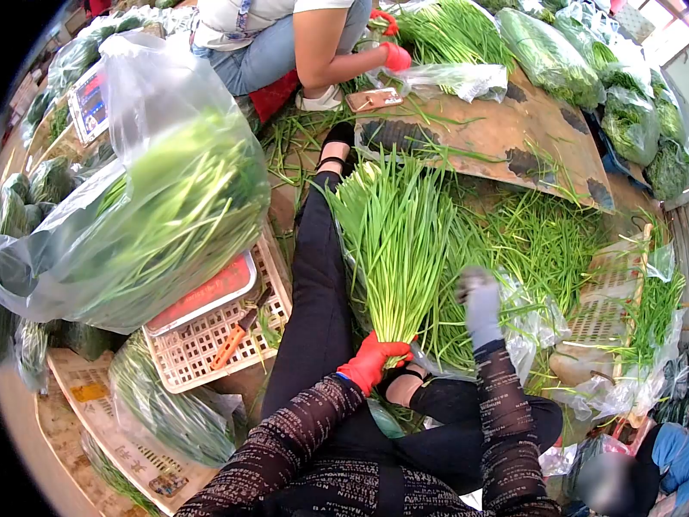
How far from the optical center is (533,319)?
578mm

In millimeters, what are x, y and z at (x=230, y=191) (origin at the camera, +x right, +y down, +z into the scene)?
(-146, -84, 306)

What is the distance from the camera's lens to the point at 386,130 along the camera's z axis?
0.70 m

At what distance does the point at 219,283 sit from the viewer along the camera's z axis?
43.7cm

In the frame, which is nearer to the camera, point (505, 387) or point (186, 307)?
point (505, 387)

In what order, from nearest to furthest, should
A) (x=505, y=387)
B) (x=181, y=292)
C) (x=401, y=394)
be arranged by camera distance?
(x=505, y=387), (x=181, y=292), (x=401, y=394)

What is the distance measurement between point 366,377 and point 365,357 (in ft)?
0.12

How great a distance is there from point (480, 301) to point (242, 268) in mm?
408

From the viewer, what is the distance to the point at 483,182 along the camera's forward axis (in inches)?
30.87

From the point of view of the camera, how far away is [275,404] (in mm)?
406

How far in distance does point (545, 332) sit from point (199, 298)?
37.15 inches

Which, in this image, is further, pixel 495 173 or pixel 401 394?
pixel 495 173

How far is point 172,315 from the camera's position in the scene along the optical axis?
16.51 inches

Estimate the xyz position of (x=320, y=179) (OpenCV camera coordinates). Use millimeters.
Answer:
(-63, -198, 642)

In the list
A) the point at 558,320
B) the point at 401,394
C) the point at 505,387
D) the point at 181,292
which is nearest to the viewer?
the point at 505,387

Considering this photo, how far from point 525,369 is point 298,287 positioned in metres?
0.60

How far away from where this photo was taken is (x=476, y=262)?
653mm

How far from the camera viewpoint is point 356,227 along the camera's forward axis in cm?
59.1

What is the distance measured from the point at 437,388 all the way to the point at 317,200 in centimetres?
50.9

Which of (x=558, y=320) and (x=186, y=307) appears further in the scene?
(x=558, y=320)

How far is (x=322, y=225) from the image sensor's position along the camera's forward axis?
0.58 meters

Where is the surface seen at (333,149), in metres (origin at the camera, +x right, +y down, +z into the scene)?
(-0.034, -0.292, 0.668)

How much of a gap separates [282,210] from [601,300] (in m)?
1.07
